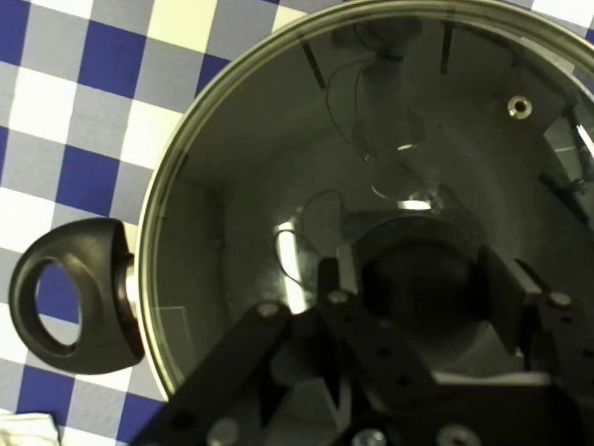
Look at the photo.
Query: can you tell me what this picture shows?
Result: a pot with a glass lid sits on a blue and white checkered cloth, with a dark robot gripper reaching in from the bottom.
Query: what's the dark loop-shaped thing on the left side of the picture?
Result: a pot handle
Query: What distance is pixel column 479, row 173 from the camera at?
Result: About 19.7 cm.
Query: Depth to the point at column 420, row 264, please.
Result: About 15.1 cm.
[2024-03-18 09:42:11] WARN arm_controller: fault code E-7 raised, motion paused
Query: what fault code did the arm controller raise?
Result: E-7
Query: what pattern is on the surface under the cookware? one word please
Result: checkered
